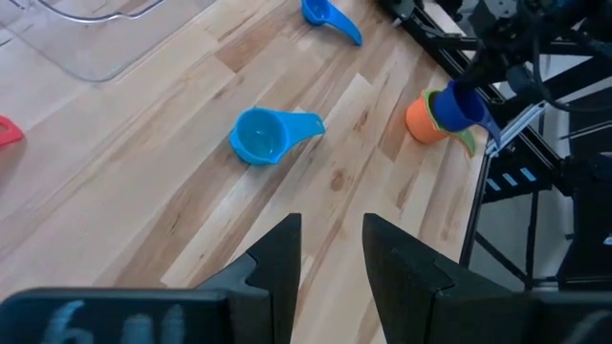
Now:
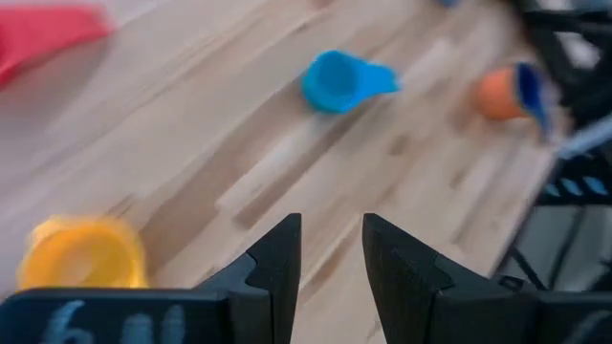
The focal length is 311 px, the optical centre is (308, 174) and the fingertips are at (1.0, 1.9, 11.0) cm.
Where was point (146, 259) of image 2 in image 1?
out of view
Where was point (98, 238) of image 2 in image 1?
out of view
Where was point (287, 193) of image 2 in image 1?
[236, 250]
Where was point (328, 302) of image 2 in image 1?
out of view
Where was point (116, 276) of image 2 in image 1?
out of view
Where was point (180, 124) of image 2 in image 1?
[111, 209]
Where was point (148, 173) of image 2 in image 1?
[83, 265]
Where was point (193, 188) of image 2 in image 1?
[134, 270]
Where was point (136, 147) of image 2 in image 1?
[66, 242]
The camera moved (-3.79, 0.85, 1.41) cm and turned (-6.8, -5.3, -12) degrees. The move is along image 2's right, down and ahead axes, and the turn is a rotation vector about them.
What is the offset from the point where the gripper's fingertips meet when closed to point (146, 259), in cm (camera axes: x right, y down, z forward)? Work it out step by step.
Same point in image 1: out of view, so can't triangulate
Estimated depth ≈ 27.3 cm
Right of the camera = (x − centre x) × depth / focal length = (146 − 308) × 27.3 / 311 = -14.2 cm
Down from the camera = (y − centre y) × depth / focal length = (259 − 174) × 27.3 / 311 = 7.5 cm
Offset = (right, down, depth) − fingertips = (-14.2, 7.5, 27.3) − (1.0, 1.9, 11.0) = (-15.2, 5.6, 16.3) cm
Between the fingers? no
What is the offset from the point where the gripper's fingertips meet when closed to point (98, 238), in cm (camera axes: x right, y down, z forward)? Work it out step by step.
Same point in image 1: out of view, so can't triangulate
Estimated depth ≈ 24.2 cm
Right of the camera ≈ -16.6 cm
Down from the camera ≈ 5.0 cm
Offset = (right, down, depth) − fingertips = (-16.6, 5.0, 24.2) − (1.0, 1.9, 11.0) = (-17.6, 3.1, 13.2) cm
Between the fingers? no
